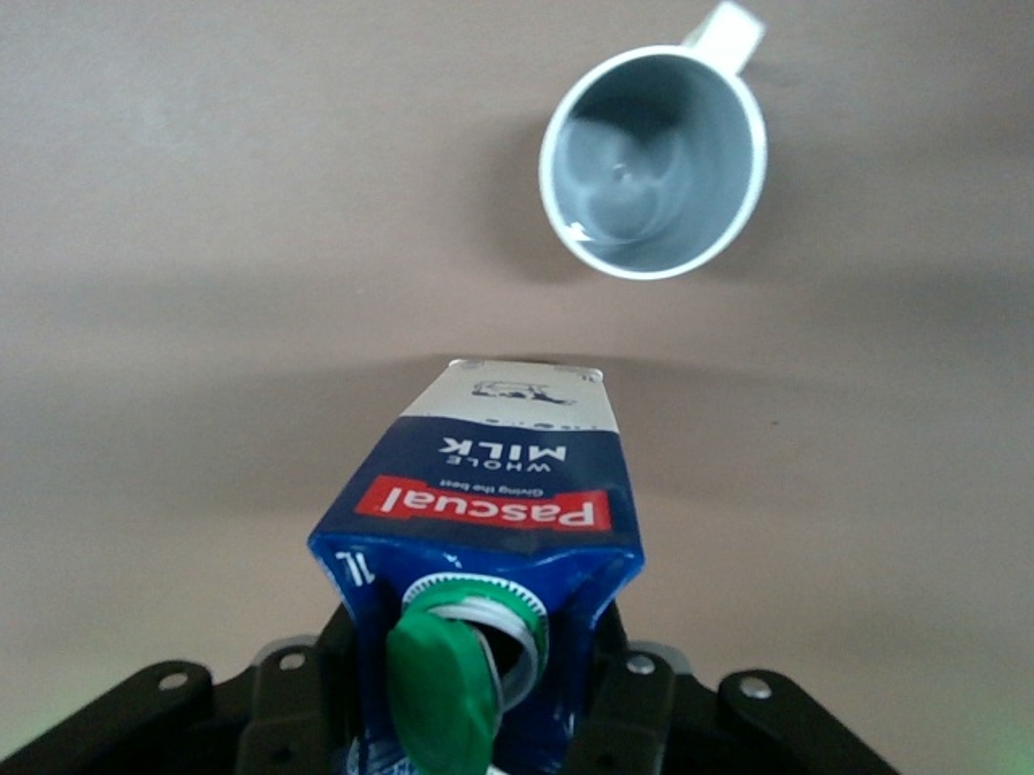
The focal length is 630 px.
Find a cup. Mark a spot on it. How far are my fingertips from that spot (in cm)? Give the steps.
Where the fingertips would meet: pixel (482, 631), depth ≈ 16.4 cm
Cup: pixel (655, 159), depth ≈ 31.7 cm
Ahead = object depth - fingertip depth = 31.7 - 16.4 = 15.3 cm
Right of the fingertips ≈ 7.8 cm
Down from the fingertips ≈ -18.2 cm
Distance = √(ahead² + right² + down²) = √(15.3² + 7.8² + (-18.2)²) = 25.0 cm
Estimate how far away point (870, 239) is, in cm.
32.5
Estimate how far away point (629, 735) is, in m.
0.089
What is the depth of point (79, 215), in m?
0.335
